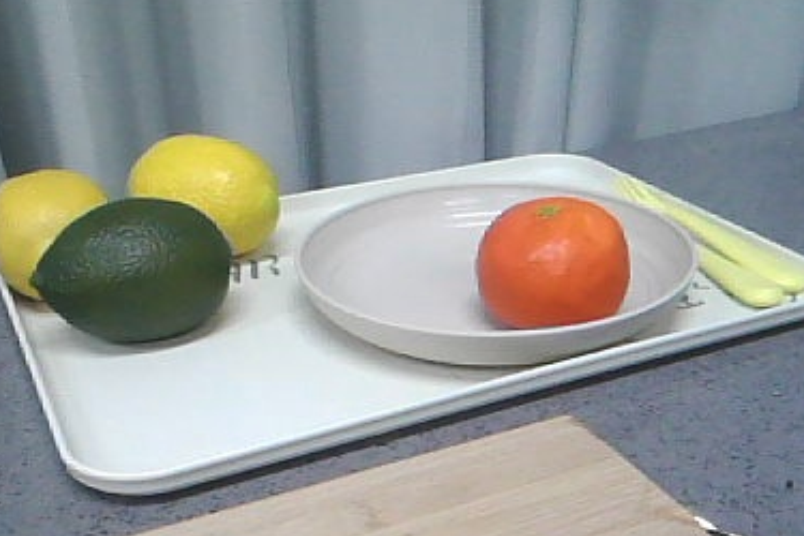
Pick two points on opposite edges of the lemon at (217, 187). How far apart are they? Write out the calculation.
Real size: about 7.6 cm
Edges: (148, 148), (277, 221)
Apparent size = sqrt((277 - 148)^2 + (221 - 148)^2) = 148 px
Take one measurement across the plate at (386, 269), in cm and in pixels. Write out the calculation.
Real size: about 19.2 cm
Edges: (299, 275), (691, 275)
Apparent size = 691 - 299 = 392 px
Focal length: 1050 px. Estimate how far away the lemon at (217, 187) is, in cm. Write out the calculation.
Distance = focal length * real size / apparent size = 1050 * 7.6 / 148 = 53.9 cm
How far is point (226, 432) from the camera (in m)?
0.427
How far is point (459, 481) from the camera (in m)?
0.374
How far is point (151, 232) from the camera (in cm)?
46.3
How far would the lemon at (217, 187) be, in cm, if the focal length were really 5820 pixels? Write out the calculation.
Distance = focal length * real size / apparent size = 5820 * 7.6 / 148 = 298.9 cm
